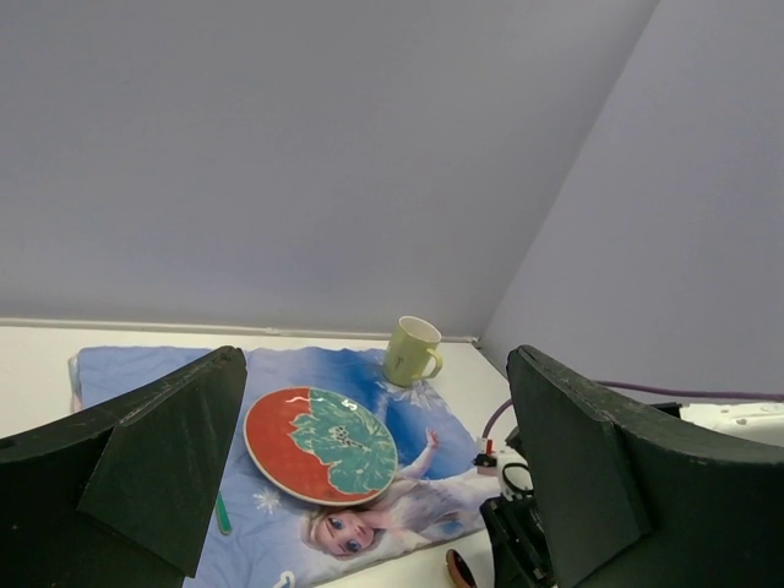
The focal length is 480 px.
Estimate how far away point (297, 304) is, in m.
0.896
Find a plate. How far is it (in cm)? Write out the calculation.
Location: (320, 446)
Opposite edges: (244, 427), (396, 465)
Apparent size = sqrt((396 - 244)^2 + (465 - 427)^2) = 157 px
Actual size: about 21.0 cm
Depth = focal length * actual size / apparent size = 480 * 21.0 / 157 = 64.2 cm
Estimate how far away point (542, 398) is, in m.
0.120
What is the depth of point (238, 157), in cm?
70.3
